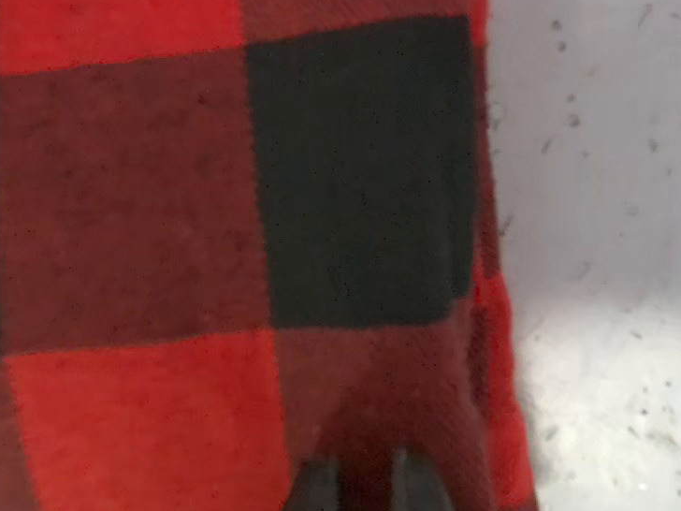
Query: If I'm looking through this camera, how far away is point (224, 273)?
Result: ~97 mm
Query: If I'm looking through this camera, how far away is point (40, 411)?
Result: ~105 mm
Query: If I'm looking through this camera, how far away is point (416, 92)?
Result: ~88 mm
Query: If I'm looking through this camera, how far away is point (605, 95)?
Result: ~113 mm
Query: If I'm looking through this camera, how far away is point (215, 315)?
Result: ~98 mm
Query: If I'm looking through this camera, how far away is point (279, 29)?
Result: ~90 mm
